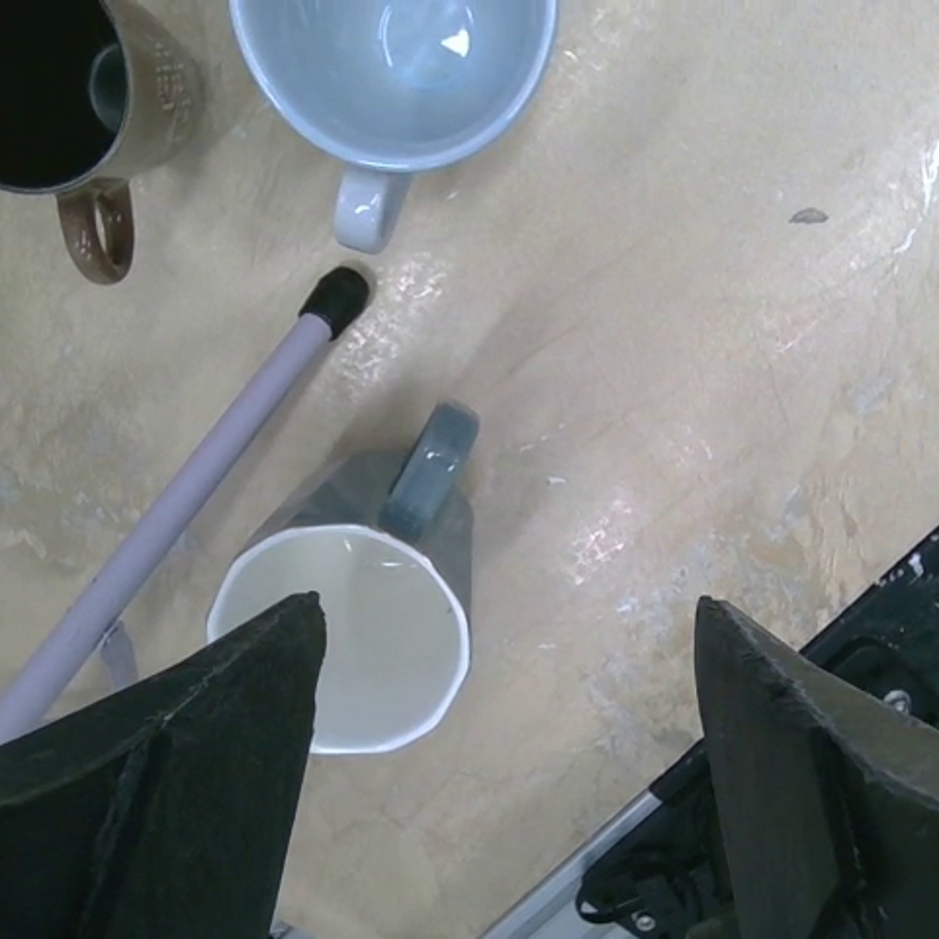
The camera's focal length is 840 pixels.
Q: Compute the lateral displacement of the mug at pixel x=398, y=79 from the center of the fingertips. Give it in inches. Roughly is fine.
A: 2 left
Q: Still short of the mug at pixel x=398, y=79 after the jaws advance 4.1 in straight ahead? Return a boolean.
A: true
